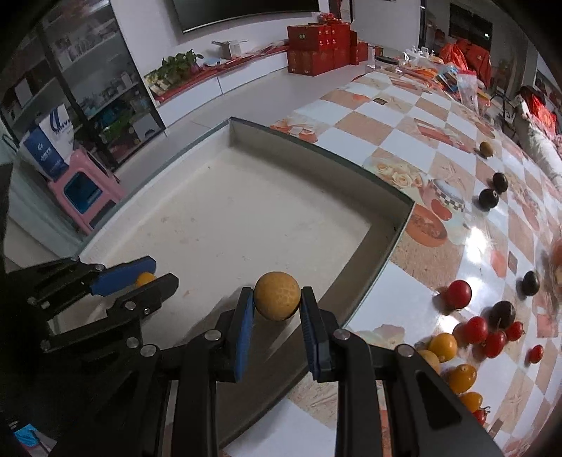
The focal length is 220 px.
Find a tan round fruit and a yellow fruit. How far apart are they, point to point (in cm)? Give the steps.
Tan round fruit: pixel (276, 291), depth: about 10.6 cm
Yellow fruit: pixel (443, 345), depth: about 9.4 cm
Difference across the image: about 11.5 cm
Depth difference = 10.6 - 9.4 = 1.2 cm
Straight-line distance = sqrt(difference across the image^2 + depth difference^2) = sqrt(11.5^2 + 1.2^2) = 11.6 cm
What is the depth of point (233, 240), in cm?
16.6
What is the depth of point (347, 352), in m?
0.07
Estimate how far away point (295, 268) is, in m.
0.15
